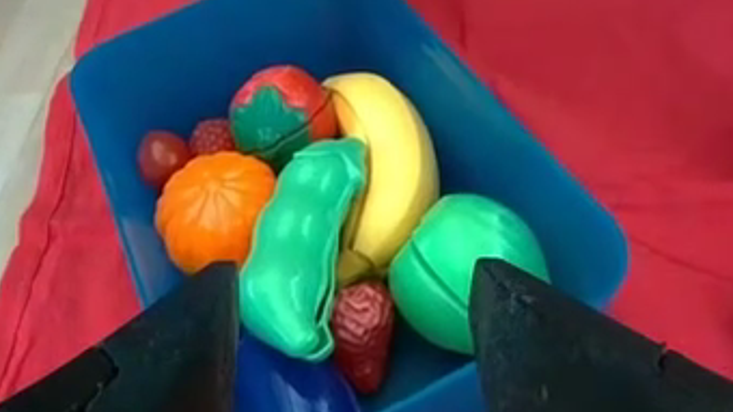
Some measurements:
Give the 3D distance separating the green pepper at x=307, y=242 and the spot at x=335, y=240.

0.5 inches

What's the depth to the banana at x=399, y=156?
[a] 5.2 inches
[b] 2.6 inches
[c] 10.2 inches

[c]

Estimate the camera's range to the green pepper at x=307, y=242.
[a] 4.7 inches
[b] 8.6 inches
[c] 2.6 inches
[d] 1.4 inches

[b]

